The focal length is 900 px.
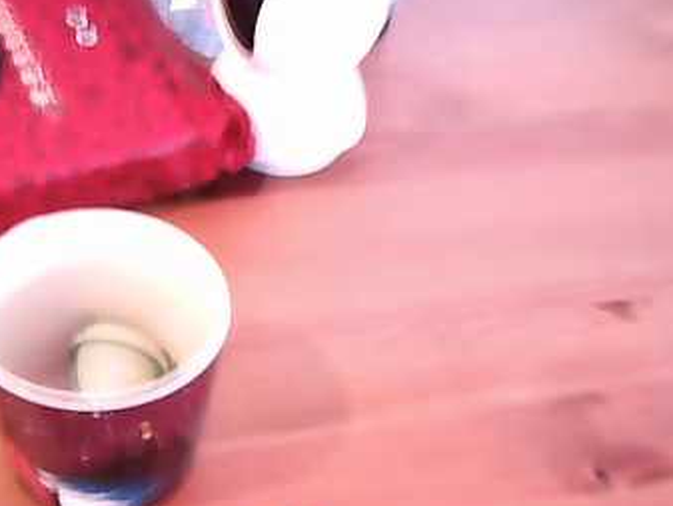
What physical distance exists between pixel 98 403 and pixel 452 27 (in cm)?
41.6

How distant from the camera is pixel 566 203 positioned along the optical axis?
18.95 inches

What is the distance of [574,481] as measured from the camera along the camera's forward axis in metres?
0.353

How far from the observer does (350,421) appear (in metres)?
0.356

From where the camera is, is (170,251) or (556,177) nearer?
(170,251)

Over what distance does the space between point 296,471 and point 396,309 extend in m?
0.101

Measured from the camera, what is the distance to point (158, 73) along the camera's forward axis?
422 mm

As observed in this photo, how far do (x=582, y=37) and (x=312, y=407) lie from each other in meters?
0.358

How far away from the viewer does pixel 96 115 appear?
0.397m

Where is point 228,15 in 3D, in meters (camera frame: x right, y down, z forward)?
(-0.050, -0.109, 0.427)

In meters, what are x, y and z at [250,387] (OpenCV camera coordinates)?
(-0.034, 0.054, 0.359)

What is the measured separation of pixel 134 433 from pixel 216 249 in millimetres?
164

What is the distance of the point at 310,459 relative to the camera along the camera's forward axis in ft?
1.112

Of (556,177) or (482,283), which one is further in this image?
(556,177)

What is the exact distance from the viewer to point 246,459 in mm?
334

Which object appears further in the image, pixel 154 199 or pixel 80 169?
pixel 154 199

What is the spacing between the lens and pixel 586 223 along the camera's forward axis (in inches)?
18.56

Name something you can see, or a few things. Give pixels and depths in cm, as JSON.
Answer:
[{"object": "small pale grey-green plastic capsule", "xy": [118, 359], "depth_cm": 30.2}]
